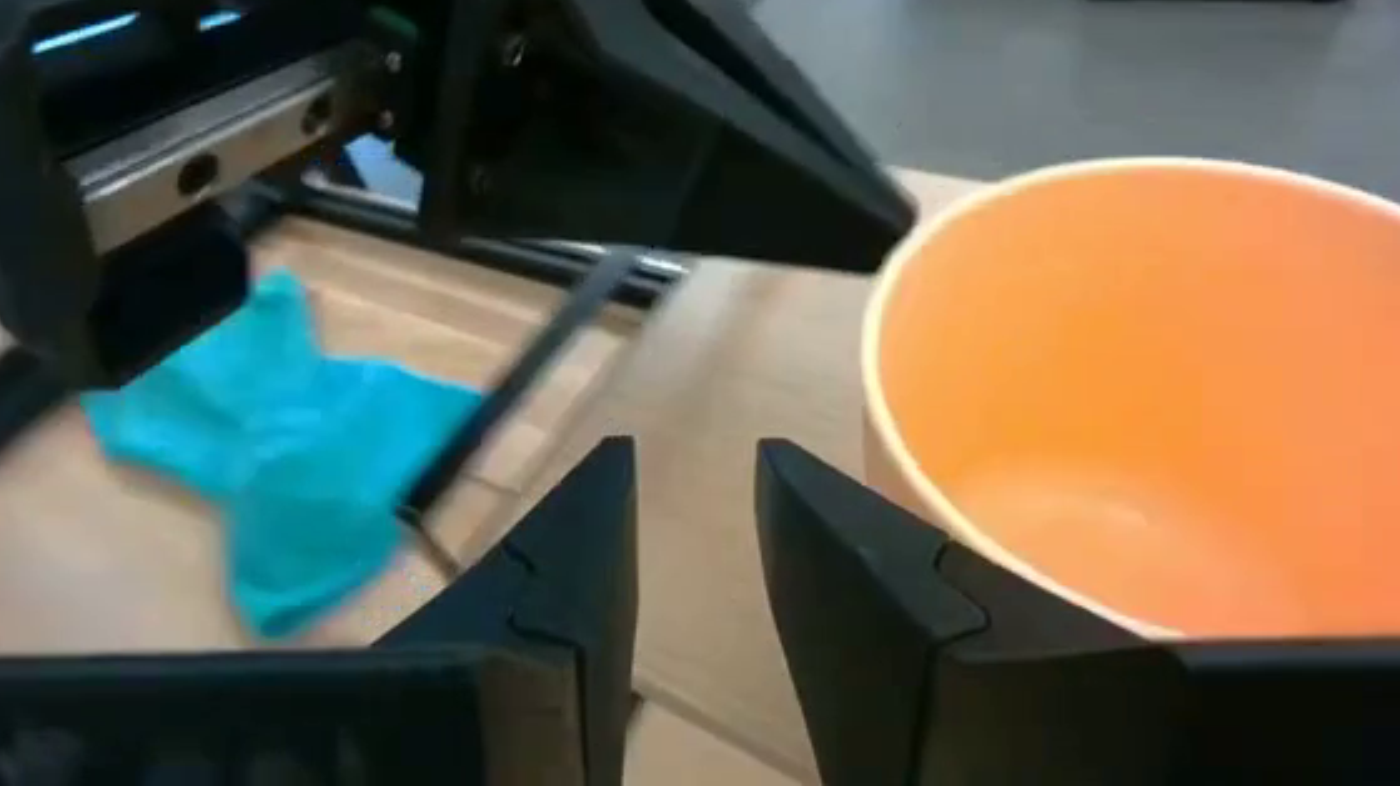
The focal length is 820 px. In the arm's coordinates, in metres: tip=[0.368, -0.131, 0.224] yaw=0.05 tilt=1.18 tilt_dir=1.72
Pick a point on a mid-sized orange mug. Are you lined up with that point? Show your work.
Mid-sized orange mug: at (1155, 321)
Spot straight below the gripper: (785, 727)
Offset right in the image ≈ 0.078 m
Offset up in the image ≈ 0.042 m
Image right, in the arm's axes = (cos(yaw), sin(yaw)) = (cos(0.05), sin(0.05)) = (0.999, 0.050)
Image up, in the arm's axes = (-sin(yaw), cos(yaw)) = (-0.050, 0.999)
Move = offset right × image right + offset up × image up = 0.078 × (0.999, 0.050) + 0.042 × (-0.050, 0.999) = (0.076, 0.046) m
Goal = tip + move = (0.368, -0.131) + (0.076, 0.046) = (0.444, -0.085) m
Distance to move = √(0.076² + 0.046²) = 0.089 m
Lined up (within 0.02 m)? 0.089 ≥ 0.02, so no
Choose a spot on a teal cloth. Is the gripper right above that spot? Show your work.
Teal cloth: at (299, 434)
Spot straight below the gripper: (785, 727)
Offset right in the image ≈ -0.240 m
Offset up in the image ≈ 0.209 m
Image right, in the arm's axes = (cos(yaw), sin(yaw)) = (cos(0.05), sin(0.05)) = (0.999, 0.050)
Image up, in the arm's axes = (-sin(yaw), cos(yaw)) = (-0.050, 0.999)
Move = offset right × image right + offset up × image up = -0.240 × (0.999, 0.050) + 0.209 × (-0.050, 0.999) = (-0.250, 0.197) m
Goal = tip + move = (0.368, -0.131) + (-0.250, 0.197) = (0.118, 0.066) m
Distance to move = √((-0.250)² + 0.197²) = 0.318 m
Lined up (within 0.02 m)? 0.318 ≥ 0.02, so no
